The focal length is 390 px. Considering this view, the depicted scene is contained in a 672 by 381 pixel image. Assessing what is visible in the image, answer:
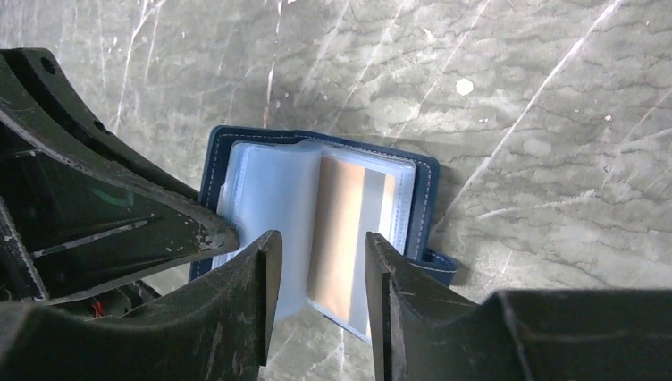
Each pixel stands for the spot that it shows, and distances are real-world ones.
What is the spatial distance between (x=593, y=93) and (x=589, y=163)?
26mm

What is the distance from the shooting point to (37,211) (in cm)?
15.2

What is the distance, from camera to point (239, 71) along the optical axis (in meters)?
0.25

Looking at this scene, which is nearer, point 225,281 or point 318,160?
point 225,281

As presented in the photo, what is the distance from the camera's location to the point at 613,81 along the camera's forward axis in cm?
13.8

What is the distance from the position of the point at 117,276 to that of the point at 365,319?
11.7 centimetres

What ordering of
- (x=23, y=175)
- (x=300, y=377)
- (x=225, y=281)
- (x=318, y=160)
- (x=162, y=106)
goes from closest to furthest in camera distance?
(x=225, y=281), (x=23, y=175), (x=318, y=160), (x=300, y=377), (x=162, y=106)

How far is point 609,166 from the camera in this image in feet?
0.47

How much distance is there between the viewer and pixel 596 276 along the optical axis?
15.0 centimetres

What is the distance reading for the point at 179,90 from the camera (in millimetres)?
291

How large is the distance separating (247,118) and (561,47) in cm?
17.8

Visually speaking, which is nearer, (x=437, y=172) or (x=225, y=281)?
(x=225, y=281)

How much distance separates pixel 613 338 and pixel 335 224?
17.3 centimetres

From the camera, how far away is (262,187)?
176 millimetres

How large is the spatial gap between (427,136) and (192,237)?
11.7 centimetres

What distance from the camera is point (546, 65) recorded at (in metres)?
0.15

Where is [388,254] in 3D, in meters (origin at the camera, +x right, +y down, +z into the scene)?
(0.015, 0.019, 0.114)

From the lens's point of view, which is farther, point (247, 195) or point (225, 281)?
point (247, 195)

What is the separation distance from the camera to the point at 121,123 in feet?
1.15

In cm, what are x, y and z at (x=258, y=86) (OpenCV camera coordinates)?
(-4.8, -6.5, 24.2)

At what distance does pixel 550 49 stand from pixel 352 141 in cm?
9.2

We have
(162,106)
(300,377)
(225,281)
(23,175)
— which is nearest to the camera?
(225,281)

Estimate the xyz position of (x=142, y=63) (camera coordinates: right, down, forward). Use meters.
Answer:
(-0.158, -0.104, 0.316)
